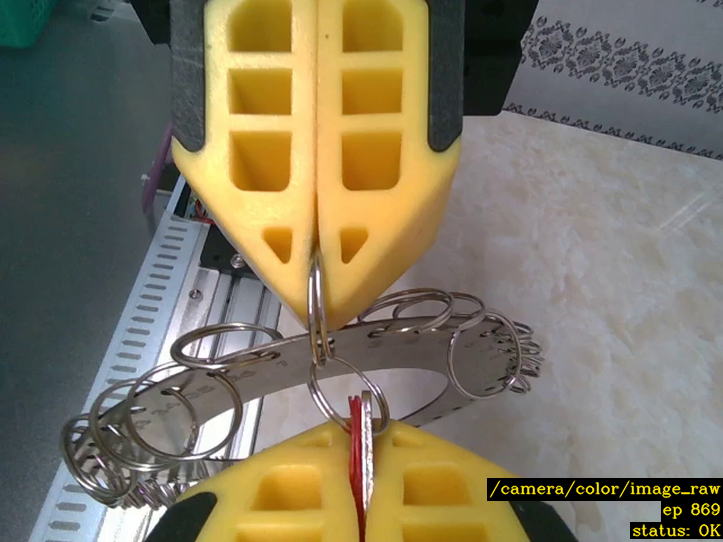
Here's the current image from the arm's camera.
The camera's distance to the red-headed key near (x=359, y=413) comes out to 7.7 cm.
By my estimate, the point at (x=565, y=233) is 53.1 cm from the camera.
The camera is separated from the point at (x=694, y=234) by 58.0 cm.
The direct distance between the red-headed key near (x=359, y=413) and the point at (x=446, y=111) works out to 5.4 cm.
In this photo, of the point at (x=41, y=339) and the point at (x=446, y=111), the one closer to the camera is the point at (x=446, y=111).
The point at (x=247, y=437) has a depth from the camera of 34.3 cm.
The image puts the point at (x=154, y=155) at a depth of 46.6 cm.
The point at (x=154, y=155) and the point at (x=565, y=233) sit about 47.4 cm from each other.
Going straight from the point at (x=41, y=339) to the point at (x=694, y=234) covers 73.8 cm.
